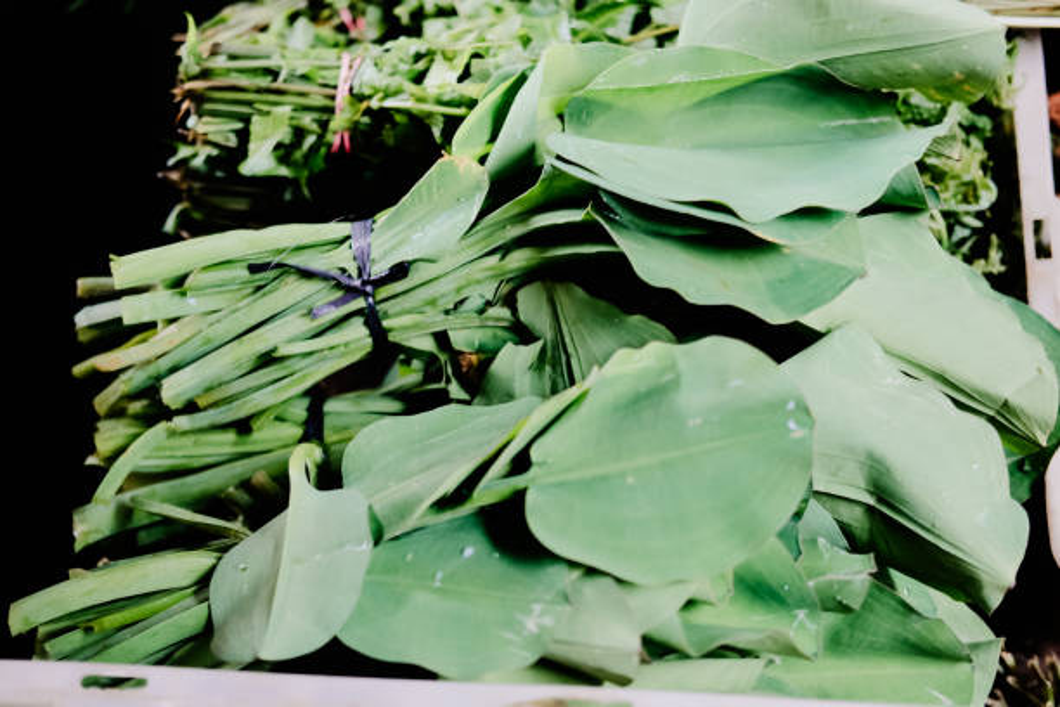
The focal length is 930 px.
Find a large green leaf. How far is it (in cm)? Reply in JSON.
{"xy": [747, 146], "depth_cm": 39.9}
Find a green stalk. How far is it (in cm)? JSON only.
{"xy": [217, 252], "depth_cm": 41.7}
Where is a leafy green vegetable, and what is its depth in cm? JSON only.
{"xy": [671, 463], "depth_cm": 34.4}
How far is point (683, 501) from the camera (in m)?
0.340
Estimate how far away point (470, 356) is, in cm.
44.4
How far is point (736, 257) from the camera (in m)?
0.396
